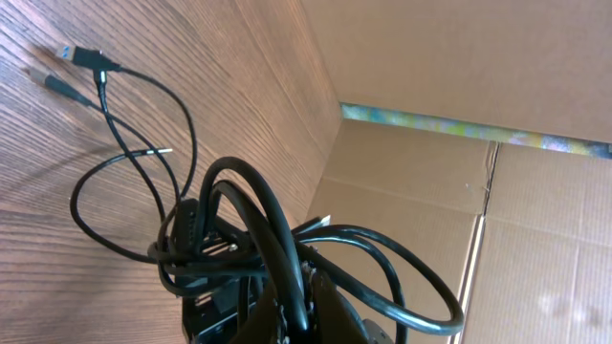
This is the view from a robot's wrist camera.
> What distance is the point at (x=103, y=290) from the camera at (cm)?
about 38.1 centimeters
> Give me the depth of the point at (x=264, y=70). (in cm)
about 57.7 centimeters
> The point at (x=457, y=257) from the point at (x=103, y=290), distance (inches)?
about 27.8 inches
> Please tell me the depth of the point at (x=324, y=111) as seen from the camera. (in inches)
about 33.6 inches
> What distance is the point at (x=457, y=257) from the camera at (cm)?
about 73.5 centimeters
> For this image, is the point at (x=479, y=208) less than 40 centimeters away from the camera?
no
